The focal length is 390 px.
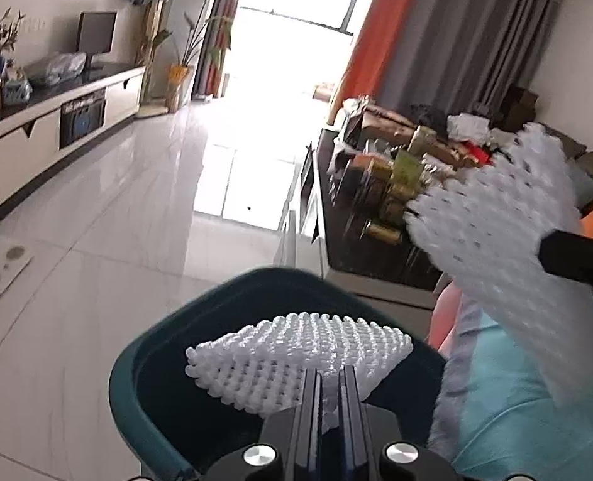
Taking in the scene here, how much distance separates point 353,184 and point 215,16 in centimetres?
257.6

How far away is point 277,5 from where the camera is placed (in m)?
3.267

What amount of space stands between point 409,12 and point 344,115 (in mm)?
1266

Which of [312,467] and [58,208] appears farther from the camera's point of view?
[58,208]

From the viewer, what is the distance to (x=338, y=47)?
137.62 inches

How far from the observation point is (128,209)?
158.1 cm

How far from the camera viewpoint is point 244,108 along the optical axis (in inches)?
137.17

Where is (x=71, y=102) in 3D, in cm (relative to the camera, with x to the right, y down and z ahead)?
(-108.7, -68.5, 155.1)

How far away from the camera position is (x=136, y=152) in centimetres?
210.2

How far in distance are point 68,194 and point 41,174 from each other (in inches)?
7.15

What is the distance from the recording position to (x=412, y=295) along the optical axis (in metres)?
0.893

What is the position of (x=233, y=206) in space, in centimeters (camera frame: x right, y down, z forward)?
(-30.6, -16.9, 186.8)

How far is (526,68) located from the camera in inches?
122.08

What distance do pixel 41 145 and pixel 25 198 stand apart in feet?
0.780

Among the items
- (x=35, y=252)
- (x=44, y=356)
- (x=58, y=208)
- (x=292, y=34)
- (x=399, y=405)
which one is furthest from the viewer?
(x=292, y=34)

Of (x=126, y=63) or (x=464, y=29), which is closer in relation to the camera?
(x=126, y=63)

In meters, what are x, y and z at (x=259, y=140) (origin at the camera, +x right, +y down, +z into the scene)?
(-0.281, -0.749, 2.811)

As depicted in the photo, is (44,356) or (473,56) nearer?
(44,356)

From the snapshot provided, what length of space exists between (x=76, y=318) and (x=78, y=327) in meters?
0.041

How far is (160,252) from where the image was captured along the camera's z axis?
139.3cm

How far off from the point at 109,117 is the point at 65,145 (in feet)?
1.584

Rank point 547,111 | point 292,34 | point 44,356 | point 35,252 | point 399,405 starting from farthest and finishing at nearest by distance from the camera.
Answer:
point 292,34 > point 547,111 > point 35,252 > point 44,356 > point 399,405

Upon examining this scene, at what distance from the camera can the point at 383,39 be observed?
3128 millimetres
